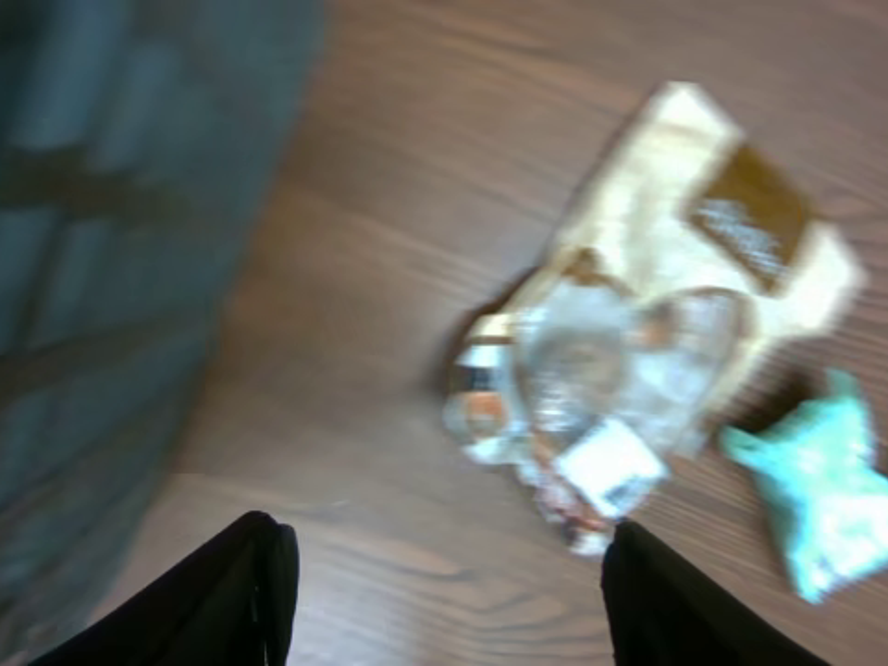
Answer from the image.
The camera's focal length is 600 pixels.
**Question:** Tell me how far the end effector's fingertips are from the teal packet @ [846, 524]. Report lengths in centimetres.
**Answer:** 33.5 cm

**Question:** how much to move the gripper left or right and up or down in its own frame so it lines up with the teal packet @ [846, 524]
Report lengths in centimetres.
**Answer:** right: 22.5 cm, down: 17.0 cm

